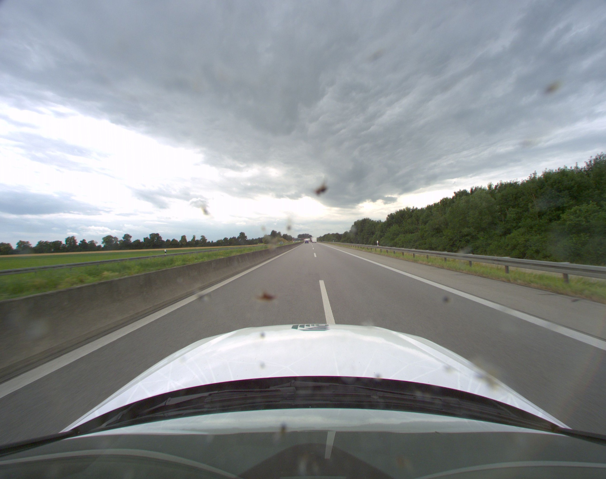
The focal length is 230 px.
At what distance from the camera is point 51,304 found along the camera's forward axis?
339 centimetres

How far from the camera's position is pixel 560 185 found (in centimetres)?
2798

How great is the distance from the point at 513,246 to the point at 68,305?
40.5m

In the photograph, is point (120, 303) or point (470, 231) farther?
point (470, 231)

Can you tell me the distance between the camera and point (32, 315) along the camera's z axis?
3.11m

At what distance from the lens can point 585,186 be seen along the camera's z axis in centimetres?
2805

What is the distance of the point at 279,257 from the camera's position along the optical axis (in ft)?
67.4

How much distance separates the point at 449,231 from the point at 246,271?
153 feet

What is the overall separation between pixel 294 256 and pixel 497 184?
50919mm

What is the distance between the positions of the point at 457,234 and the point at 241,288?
44.0m

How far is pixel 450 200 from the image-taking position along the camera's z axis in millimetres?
63295

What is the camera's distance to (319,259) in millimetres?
17990

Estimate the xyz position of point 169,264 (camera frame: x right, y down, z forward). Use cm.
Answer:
(-443, 84, 731)

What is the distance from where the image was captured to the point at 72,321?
3.58 meters

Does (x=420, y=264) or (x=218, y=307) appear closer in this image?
(x=218, y=307)

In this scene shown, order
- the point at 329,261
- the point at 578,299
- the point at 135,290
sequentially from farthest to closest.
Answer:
the point at 329,261, the point at 578,299, the point at 135,290

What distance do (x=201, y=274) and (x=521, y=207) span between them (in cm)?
4250

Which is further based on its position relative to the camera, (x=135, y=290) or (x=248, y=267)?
(x=248, y=267)

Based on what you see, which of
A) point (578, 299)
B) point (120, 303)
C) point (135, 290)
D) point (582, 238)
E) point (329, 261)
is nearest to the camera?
point (120, 303)

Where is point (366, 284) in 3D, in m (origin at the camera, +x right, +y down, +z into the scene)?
(1.96, 1.52, 7.49)

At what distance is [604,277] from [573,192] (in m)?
33.8

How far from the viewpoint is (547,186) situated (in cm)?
2915

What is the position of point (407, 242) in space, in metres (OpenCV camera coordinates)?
(27.75, 1.14, 62.47)
